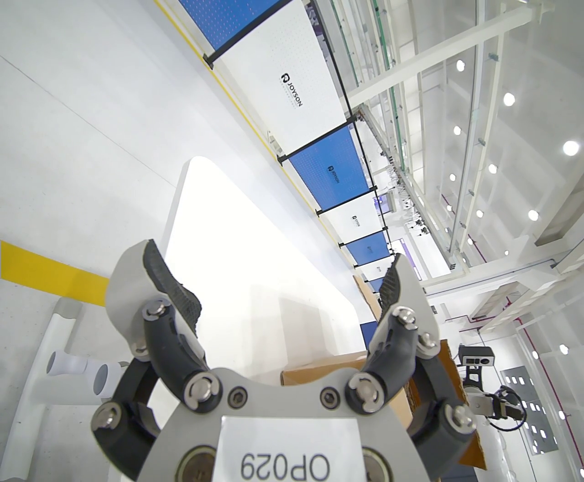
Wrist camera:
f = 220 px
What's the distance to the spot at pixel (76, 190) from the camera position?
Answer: approx. 743 mm
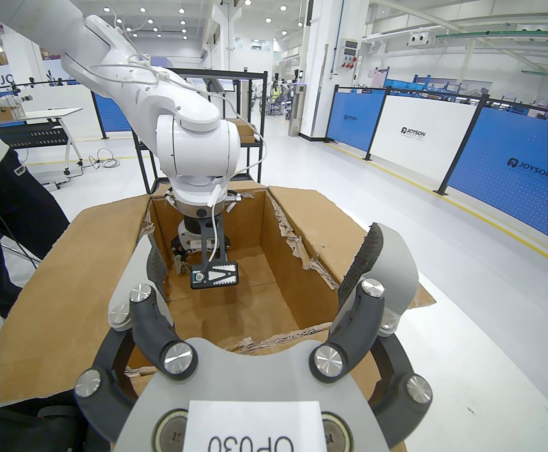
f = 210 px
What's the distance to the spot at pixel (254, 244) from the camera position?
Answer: approx. 499 mm
